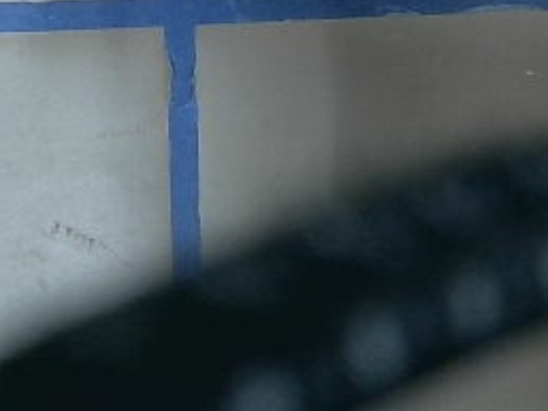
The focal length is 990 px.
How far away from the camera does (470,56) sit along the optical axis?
338 millimetres

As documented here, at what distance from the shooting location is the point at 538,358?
37.9 cm

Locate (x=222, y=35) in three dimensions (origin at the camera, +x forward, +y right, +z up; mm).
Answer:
(322, -17, 56)

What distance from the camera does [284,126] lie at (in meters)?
0.34

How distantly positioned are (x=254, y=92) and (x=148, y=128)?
38 millimetres

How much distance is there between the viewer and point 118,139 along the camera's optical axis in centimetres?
32.9

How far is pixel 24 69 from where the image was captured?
31.6 cm

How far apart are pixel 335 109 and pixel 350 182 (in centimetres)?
2.6

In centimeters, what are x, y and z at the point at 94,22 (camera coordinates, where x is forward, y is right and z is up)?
(31.4, -5.8, 5.9)

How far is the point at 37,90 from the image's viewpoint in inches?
12.56

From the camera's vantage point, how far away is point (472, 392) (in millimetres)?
380

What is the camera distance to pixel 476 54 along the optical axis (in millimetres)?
338

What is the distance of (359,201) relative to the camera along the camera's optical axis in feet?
1.15

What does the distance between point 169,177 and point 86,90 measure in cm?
4.2

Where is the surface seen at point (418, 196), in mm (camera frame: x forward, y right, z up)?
(352, 50, 3)

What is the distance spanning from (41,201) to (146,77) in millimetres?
56
